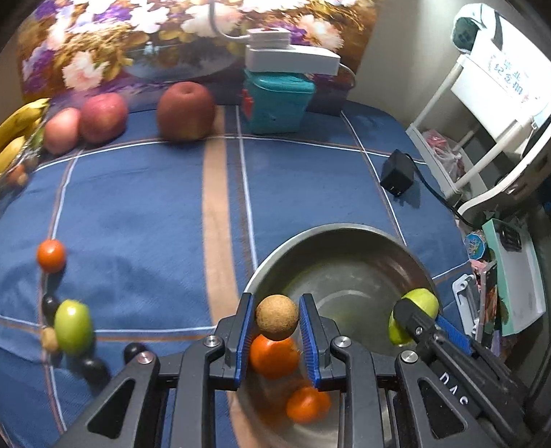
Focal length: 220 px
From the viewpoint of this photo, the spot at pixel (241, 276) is 0.192 m away.
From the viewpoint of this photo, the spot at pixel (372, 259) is 0.226 m away.
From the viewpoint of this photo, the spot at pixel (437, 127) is 0.502 m away.
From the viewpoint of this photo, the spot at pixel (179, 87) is 0.211 m away.
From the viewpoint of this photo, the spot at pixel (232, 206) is 0.222 m away.
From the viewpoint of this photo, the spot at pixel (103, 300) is 0.149 m away.
